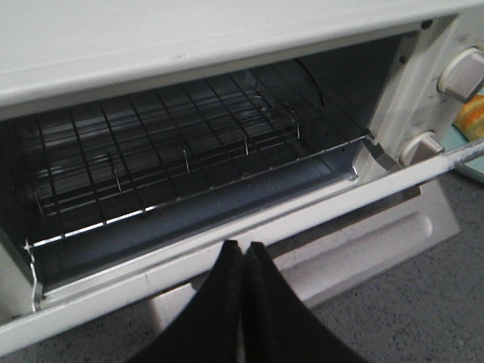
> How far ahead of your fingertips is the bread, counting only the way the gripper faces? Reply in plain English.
The bread lies ahead of the gripper tips, along the gripper axis, by 28.3 cm.
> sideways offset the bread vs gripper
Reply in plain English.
I need to move sideways to line up with the bread, and the move is 24.1 cm right.
